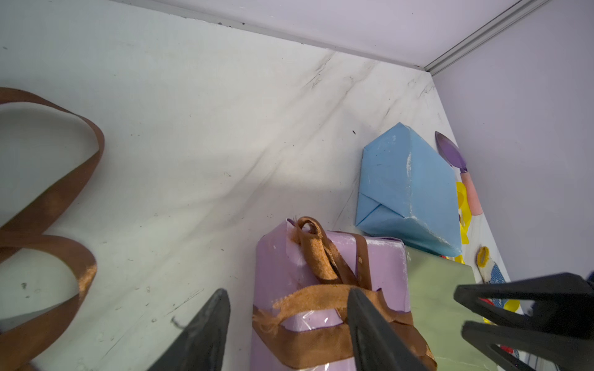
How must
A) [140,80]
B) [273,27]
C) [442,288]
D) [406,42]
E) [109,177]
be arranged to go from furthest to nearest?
1. [406,42]
2. [273,27]
3. [442,288]
4. [140,80]
5. [109,177]

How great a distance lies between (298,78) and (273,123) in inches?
3.63

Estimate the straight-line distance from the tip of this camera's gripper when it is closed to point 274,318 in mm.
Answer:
48

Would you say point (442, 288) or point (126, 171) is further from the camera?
point (442, 288)

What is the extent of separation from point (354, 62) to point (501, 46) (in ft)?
1.502

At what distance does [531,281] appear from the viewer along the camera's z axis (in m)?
0.168

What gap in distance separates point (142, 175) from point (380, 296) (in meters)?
0.213

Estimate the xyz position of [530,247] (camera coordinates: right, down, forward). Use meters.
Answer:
(0.650, 0.165, 0.569)

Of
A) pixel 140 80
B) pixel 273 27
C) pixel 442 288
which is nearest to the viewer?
pixel 140 80

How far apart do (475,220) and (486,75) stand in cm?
37.7

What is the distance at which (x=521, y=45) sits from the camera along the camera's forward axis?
0.515 metres

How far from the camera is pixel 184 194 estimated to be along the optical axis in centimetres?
19.2

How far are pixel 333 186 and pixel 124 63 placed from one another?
10.12 inches

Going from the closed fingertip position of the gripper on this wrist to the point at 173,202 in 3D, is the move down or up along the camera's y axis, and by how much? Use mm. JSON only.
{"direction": "up", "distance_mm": 34}

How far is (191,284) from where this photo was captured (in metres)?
0.177

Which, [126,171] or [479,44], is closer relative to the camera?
[126,171]

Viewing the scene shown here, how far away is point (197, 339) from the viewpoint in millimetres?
62

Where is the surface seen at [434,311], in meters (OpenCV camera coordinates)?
(0.165, 0.139, 0.241)

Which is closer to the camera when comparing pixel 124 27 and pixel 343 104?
pixel 124 27

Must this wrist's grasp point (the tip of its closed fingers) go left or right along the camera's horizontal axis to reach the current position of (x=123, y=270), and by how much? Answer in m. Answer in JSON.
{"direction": "left", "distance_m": 0.127}

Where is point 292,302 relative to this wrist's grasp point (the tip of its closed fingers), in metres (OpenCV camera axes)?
(0.000, 0.020, 0.036)

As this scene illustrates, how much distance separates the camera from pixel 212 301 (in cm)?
8.1

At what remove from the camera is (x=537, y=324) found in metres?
0.169

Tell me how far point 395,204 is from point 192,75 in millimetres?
267

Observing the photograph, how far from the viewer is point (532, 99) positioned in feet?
1.697

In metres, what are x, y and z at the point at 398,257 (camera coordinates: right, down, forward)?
(0.105, 0.069, 0.208)

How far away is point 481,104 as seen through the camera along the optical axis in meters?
0.593
